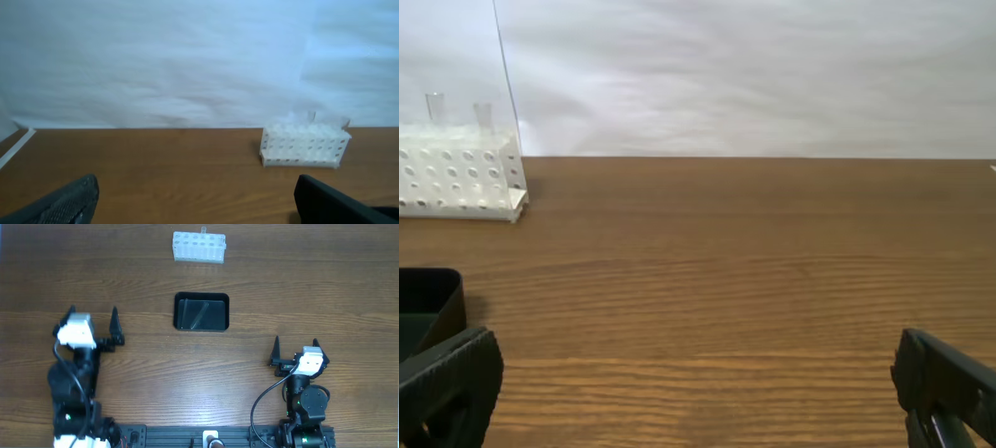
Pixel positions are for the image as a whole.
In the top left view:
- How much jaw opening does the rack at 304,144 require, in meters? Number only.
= 0.099
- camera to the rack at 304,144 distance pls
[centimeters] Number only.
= 45.9
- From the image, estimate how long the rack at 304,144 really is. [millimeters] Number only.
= 186
